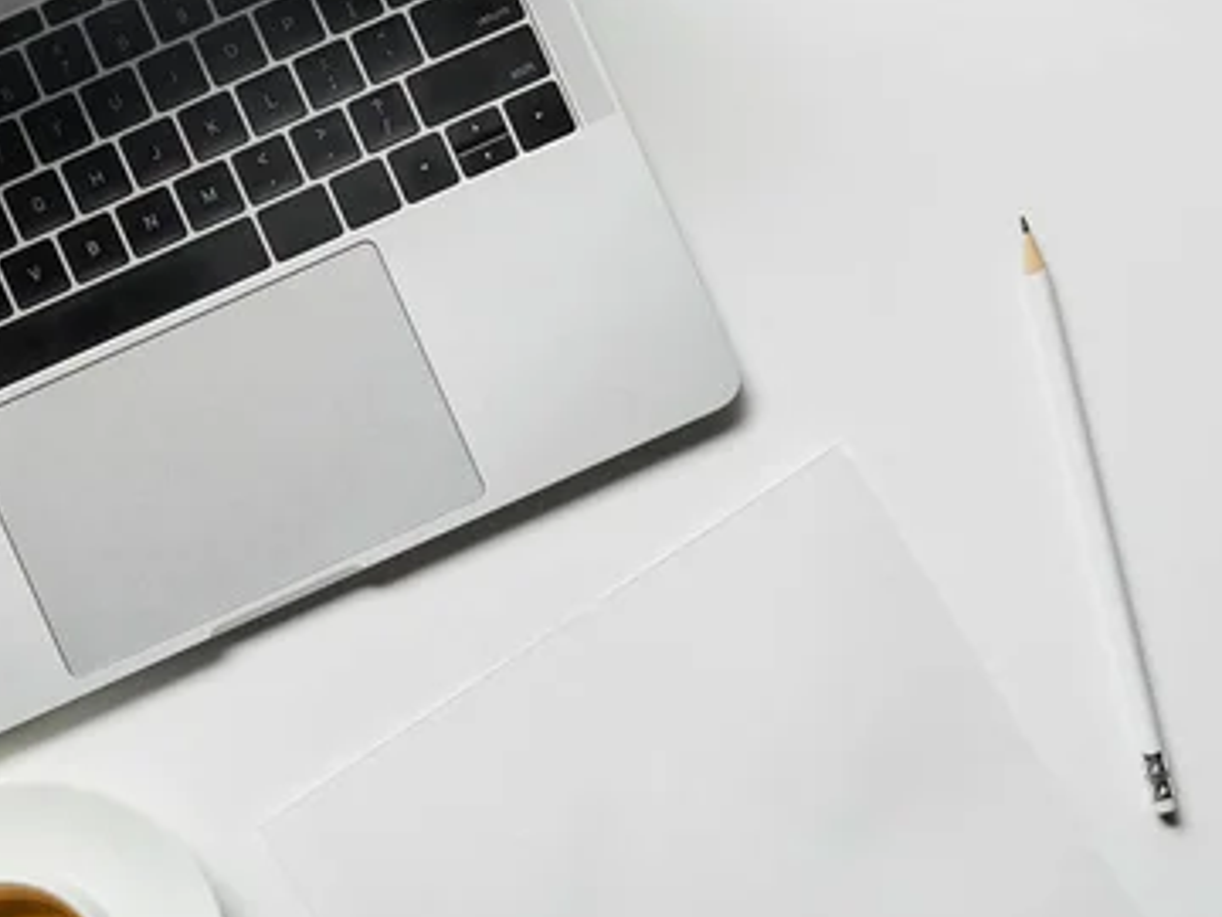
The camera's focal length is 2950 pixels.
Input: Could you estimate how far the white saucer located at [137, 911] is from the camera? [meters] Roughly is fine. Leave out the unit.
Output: 0.90
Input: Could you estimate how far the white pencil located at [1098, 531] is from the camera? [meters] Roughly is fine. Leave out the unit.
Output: 0.90
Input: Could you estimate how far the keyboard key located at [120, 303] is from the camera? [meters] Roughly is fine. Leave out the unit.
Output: 0.89
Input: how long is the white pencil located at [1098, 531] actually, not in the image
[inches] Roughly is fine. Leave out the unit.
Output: 7
